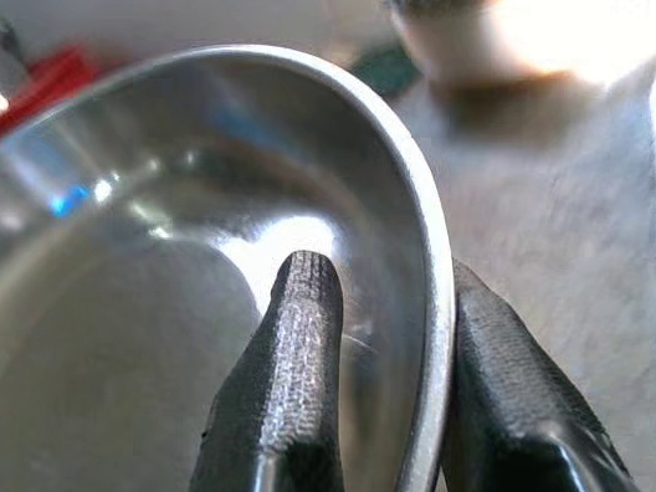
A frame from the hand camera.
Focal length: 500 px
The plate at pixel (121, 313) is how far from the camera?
Around 7 in.
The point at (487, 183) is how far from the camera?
Around 9 in.
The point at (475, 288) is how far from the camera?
Around 3 in.
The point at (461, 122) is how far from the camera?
Around 11 in.
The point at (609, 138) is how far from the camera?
Around 8 in.
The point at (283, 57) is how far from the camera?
Around 5 in.
